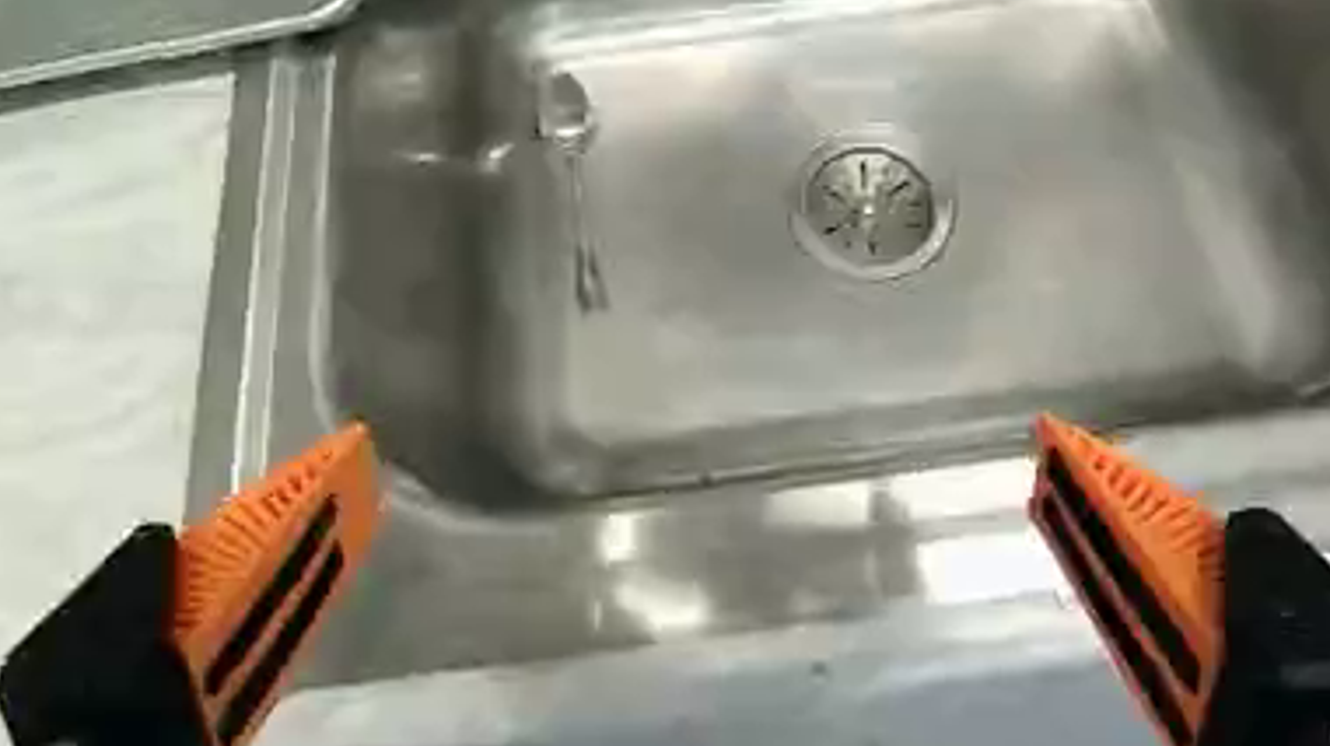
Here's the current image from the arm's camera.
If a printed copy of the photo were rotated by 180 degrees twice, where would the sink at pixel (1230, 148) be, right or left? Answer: Right.
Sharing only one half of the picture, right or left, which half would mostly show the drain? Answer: Right.
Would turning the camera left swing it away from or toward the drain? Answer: Away from.
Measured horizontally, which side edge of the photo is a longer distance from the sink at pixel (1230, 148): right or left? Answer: Left.
